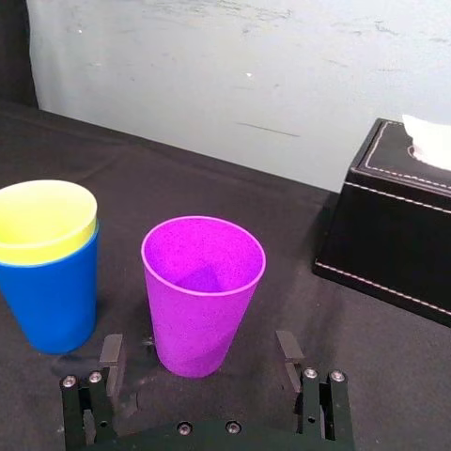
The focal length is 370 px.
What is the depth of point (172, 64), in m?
0.72
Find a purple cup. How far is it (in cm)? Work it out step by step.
Position in the image: (204, 262)
Edges: (197, 216), (219, 366)
Apparent span = √((219 - 197)² + (366 - 216)²) = 152 px
Physical span ≈ 9.1 cm
Depth = focal length · physical span / apparent span = 370 · 9.1 / 152 = 22.2 cm
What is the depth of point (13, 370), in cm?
22.1
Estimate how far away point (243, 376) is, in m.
0.23
